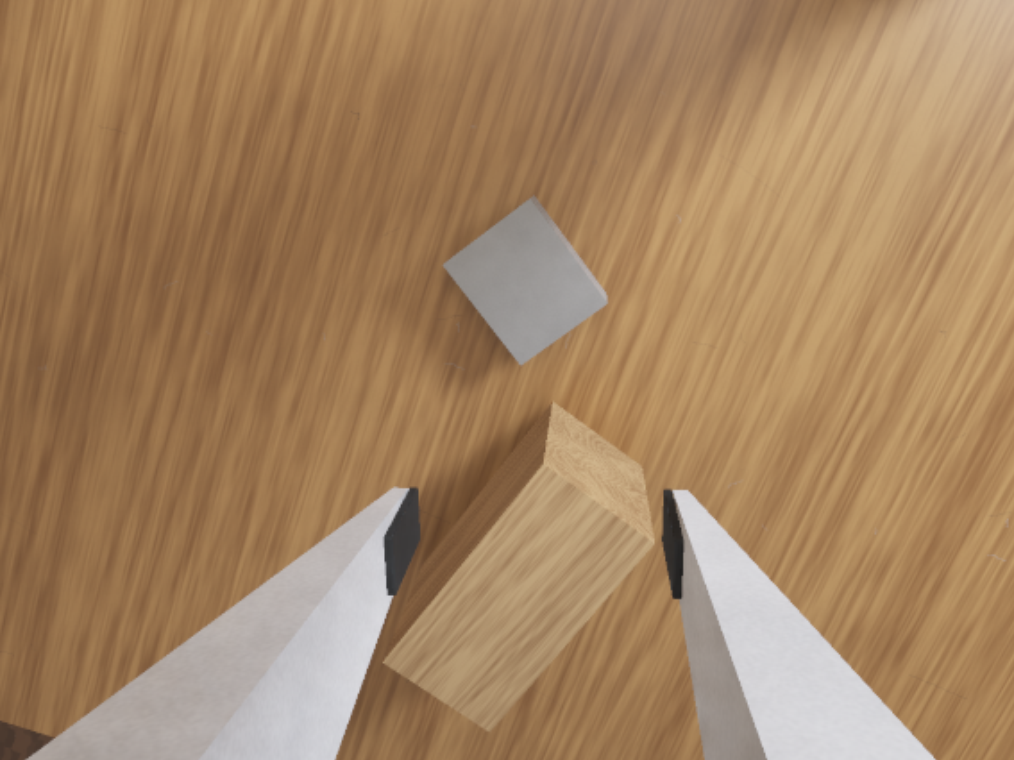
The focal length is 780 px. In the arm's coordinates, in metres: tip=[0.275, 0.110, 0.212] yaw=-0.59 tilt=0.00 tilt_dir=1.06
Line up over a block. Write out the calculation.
Block: pixel (526, 281)
Spot straight below the gripper: (566, 322)
Offset right in the image ≈ -0.016 m
Offset up in the image ≈ 0.023 m
Image right, in the arm's axes = (cos(yaw), sin(yaw)) = (cos(-0.59), sin(-0.59)) = (0.831, -0.556)
Image up, in the arm's axes = (-sin(yaw), cos(yaw)) = (0.556, 0.831)
Move = offset right · image right + offset up · image up = -0.016 · (0.831, -0.556) + 0.023 · (0.556, 0.831) = (-0.001, 0.028) m
Goal = tip + move = (0.275, 0.110) + (-0.001, 0.028) = (0.274, 0.138) m
Length of the move = √((-0.001)² + 0.028²) = 0.028 m
Lined up already (within 0.02 m)? 0.028 ≥ 0.02, so no
